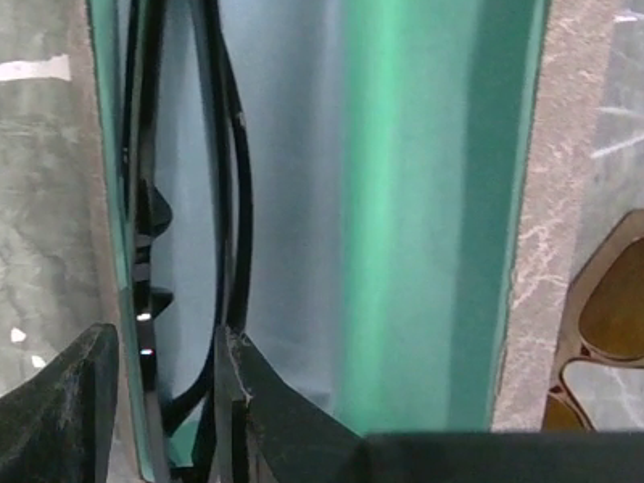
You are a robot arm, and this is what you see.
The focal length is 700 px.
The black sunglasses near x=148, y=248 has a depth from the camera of 15.8 cm.
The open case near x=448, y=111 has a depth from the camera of 16.9 cm.
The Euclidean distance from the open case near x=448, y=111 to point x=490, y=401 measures 6.6 cm.
